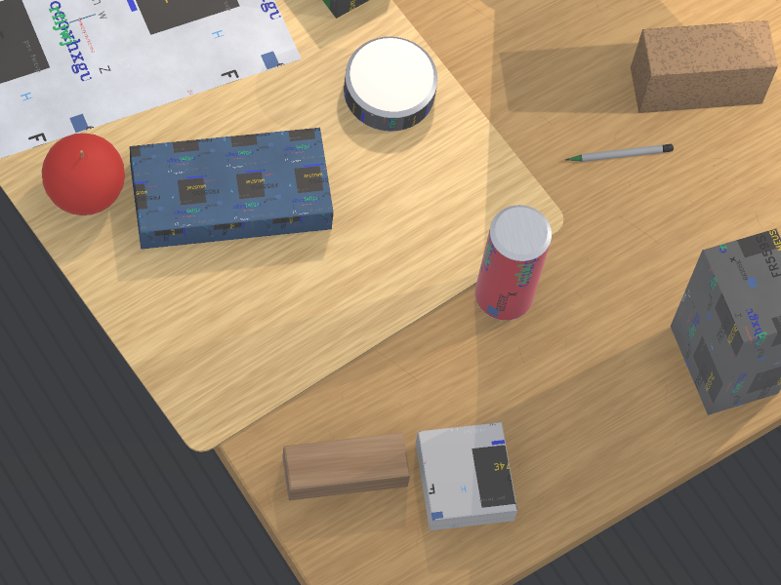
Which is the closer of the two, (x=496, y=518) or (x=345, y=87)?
(x=496, y=518)

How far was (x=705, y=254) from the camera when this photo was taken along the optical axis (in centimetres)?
222.4

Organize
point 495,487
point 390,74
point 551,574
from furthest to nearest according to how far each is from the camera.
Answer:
point 551,574, point 390,74, point 495,487

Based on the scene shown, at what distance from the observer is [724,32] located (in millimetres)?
2419

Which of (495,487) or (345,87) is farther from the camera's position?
(345,87)

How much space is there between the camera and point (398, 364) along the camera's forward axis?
7.670 feet

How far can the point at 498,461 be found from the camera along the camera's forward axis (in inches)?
89.60

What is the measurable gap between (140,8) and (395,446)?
0.502 m

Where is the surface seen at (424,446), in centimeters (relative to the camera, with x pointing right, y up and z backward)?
(2.9, -13.3, -227.7)

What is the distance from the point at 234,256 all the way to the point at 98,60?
23.6 centimetres

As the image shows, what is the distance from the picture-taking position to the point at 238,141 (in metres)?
2.374

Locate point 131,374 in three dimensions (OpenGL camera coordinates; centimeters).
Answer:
(-31.2, -9.9, -317.3)

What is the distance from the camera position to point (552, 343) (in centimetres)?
235.7

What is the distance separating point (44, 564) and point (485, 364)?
0.907m

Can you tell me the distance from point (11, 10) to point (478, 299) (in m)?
0.519

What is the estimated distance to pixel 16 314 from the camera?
3194mm

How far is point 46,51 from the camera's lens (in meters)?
2.439
